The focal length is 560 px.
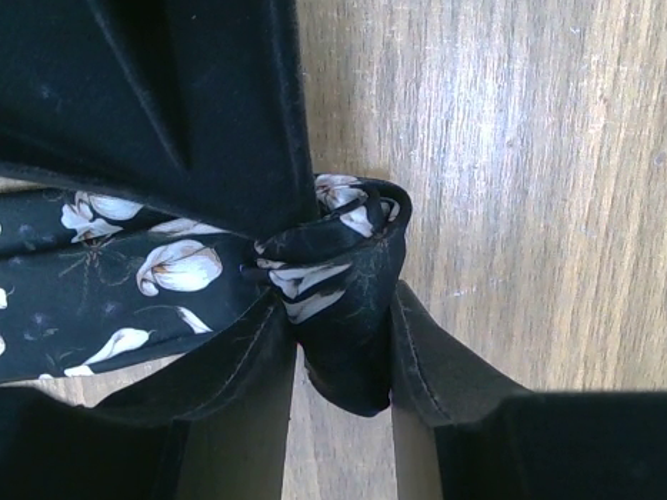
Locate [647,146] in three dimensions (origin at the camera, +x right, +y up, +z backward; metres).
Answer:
(0.083, 0.027, -0.140)

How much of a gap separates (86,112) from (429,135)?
8.1 centimetres

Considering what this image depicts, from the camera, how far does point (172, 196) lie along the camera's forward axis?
106mm

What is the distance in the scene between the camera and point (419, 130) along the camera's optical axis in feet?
0.456

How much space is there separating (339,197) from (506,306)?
65 mm

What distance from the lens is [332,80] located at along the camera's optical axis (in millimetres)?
134

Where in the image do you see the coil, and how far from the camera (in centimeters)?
(334, 257), 11.5 centimeters

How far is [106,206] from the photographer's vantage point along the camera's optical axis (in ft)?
0.456

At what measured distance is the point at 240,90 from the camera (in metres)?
0.091

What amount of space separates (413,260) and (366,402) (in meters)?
0.040

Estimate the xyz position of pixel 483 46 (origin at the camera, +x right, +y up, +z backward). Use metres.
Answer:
(0.036, 0.049, -0.131)

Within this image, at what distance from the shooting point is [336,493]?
18.3cm

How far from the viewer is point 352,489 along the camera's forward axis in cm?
18.2

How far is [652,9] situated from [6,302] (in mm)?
173

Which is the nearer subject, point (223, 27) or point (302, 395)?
point (223, 27)

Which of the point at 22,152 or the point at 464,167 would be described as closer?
the point at 22,152

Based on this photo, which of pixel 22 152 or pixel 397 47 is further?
pixel 397 47

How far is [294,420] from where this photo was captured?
0.565 ft
